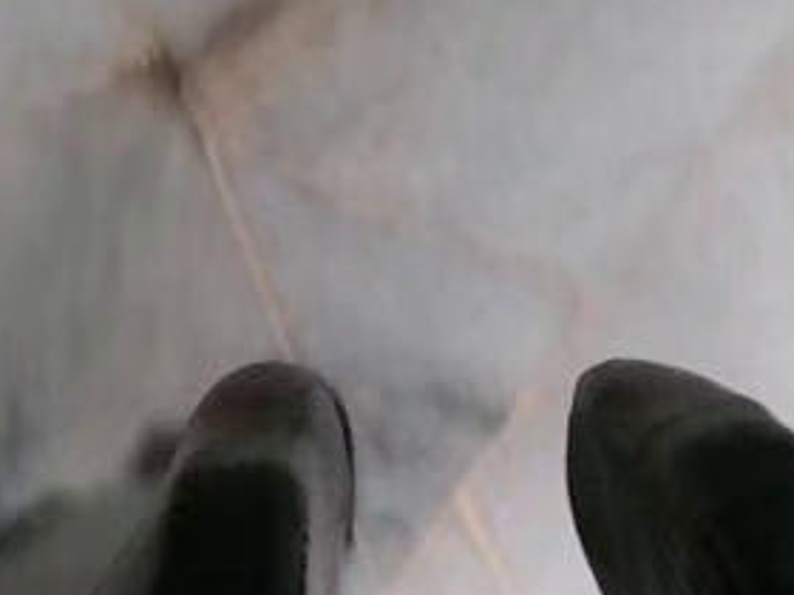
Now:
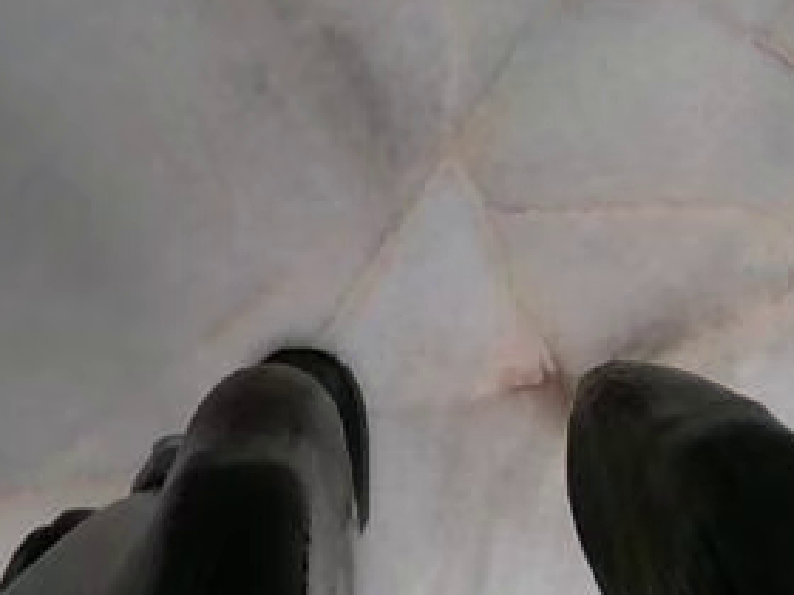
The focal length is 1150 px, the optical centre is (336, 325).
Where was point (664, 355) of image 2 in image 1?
[267, 23]
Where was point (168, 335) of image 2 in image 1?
out of view
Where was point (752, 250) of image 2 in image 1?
out of view
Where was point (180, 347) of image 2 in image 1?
out of view
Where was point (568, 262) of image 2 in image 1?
out of view
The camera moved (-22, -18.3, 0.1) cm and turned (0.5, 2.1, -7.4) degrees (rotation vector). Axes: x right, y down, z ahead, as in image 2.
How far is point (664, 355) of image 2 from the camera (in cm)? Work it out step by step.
Same point in image 1: (267, 23)
Lens distortion: small
With the camera's turn undone = (267, 23) rotated by (-0.5, -2.1, 7.4) degrees = (264, 24)
Disparity in x = 264 − 664 = -400 px
Pixels from centre = 264 − 336 = -72 px
Depth = (focal length × move right − pixels from centre × move ahead) / disparity = (1150 × (-22) − (-72) × 0.1) / (-400) = (-25300 − (-7.2)) / (-400) = -25292.8 / (-400) = 63.2 cm
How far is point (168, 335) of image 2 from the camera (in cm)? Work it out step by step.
Same point in image 1: out of view, so can't triangulate
Depth ≈ 64.4 cm
